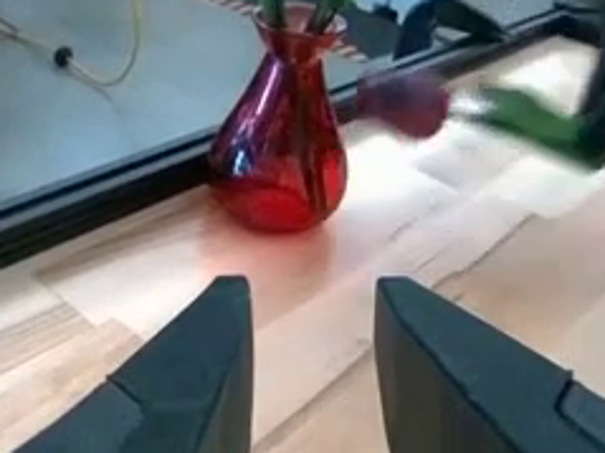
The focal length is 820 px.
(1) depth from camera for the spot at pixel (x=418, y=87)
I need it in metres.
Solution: Around 0.507 m.
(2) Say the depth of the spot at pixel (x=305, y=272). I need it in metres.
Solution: 0.377 m or so.
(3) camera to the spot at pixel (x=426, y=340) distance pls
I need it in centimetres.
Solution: Looks like 8.6 cm.
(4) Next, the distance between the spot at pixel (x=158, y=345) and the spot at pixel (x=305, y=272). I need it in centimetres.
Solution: roughly 29.5 cm
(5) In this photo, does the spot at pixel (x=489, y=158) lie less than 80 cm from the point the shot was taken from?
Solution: Yes
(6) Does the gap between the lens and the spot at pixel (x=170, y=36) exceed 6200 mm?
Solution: No
